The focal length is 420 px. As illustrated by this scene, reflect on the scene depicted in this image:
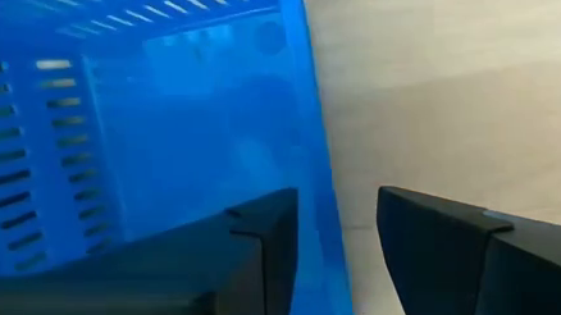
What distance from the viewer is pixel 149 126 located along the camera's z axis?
0.537 feet

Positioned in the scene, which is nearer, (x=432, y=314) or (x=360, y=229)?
(x=432, y=314)

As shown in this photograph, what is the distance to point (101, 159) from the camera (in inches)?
6.70

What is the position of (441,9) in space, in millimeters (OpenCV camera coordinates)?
(54, -49, 134)

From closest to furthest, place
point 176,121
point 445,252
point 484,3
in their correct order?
point 445,252, point 484,3, point 176,121

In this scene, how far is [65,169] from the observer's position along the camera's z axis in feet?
0.52

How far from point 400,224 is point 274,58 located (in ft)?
0.26

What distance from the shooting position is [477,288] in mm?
63

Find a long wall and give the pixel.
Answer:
(317, 177)

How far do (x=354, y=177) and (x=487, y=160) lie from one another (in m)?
0.05

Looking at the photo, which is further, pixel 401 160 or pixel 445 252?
pixel 401 160

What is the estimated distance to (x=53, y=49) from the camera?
0.15 m

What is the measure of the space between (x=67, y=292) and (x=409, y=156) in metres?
0.13

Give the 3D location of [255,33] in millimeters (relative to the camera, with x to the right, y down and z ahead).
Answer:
(-9, -44, 146)

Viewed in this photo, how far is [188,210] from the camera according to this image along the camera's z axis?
17.1cm

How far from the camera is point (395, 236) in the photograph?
0.10 meters

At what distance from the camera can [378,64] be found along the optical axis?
14.2 centimetres

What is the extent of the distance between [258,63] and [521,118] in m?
0.09
